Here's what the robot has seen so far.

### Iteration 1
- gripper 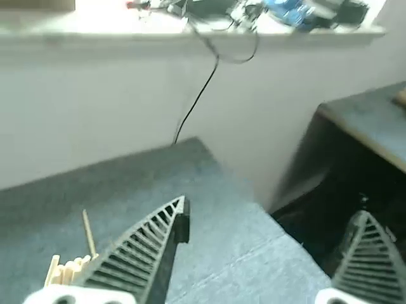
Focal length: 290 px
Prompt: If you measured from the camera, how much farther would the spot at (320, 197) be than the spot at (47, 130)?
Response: 101.5 cm


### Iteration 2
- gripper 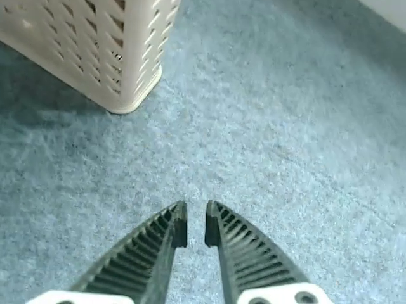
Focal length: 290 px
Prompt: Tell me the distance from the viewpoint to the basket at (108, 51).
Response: 17.9 cm

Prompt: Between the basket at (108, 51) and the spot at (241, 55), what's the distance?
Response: 17.0 cm

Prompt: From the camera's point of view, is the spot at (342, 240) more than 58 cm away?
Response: nope

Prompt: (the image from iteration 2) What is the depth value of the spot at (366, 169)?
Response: 31.8 cm

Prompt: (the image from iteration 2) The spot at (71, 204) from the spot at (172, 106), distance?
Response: 12.2 cm

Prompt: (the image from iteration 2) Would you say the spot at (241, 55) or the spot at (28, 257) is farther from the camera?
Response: the spot at (241, 55)

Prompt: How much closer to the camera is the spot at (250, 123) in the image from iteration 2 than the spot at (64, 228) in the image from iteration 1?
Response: 18.9 cm

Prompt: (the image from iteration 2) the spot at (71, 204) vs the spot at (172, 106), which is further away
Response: the spot at (172, 106)

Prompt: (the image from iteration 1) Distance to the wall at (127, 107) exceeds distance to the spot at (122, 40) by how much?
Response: 7.1 cm

